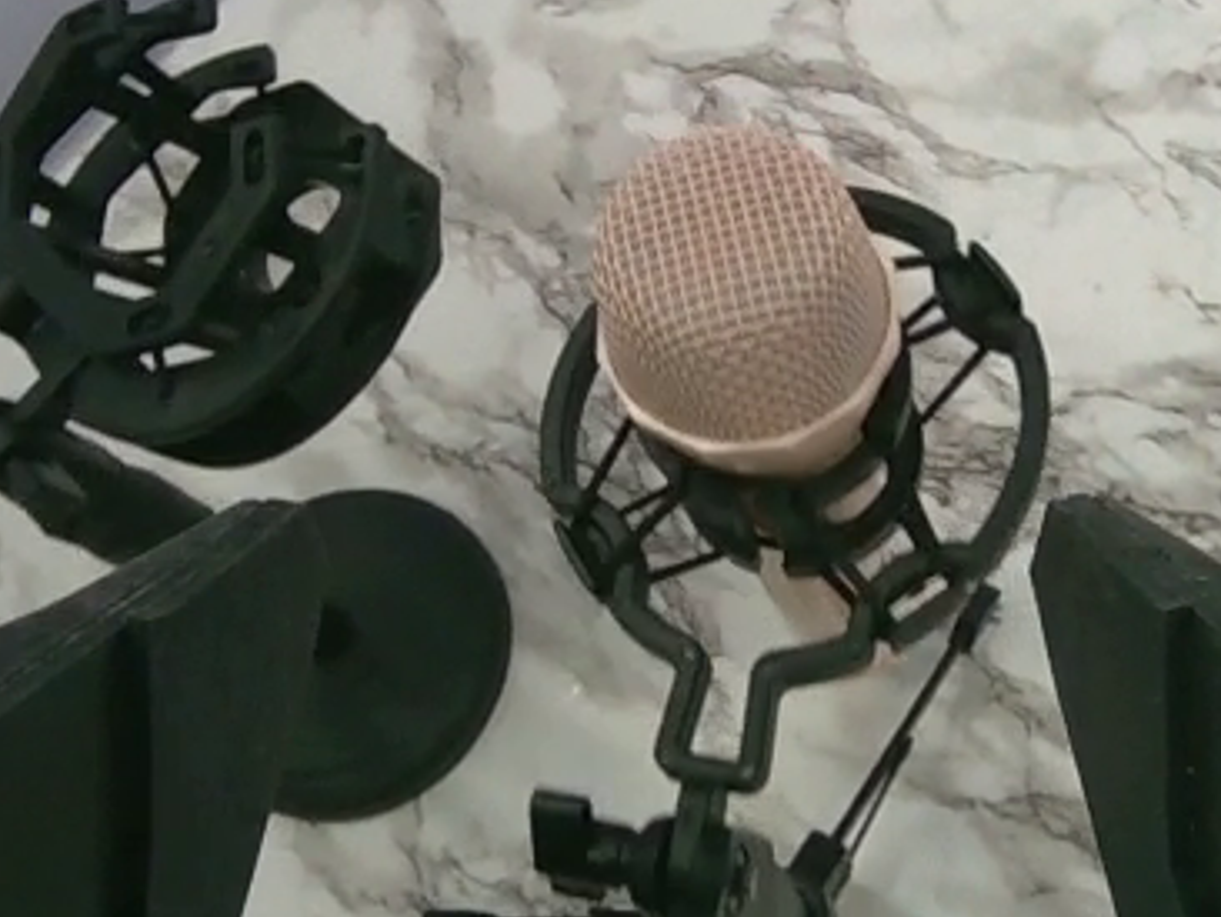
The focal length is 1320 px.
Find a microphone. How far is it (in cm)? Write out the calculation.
Location: (745, 291)
Endpoints: (745, 128), (745, 475)
Size in pixels = 475 - 128 = 347 px
Actual size ≈ 5.5 cm
Distance from the camera = focal length × actual size / size in pixels = 1320 × 5.5 / 347 = 20.9 cm
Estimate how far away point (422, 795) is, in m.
0.414
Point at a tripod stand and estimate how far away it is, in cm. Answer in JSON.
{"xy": [745, 915], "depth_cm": 22.9}
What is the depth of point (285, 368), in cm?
25.5
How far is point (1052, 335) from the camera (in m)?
0.453
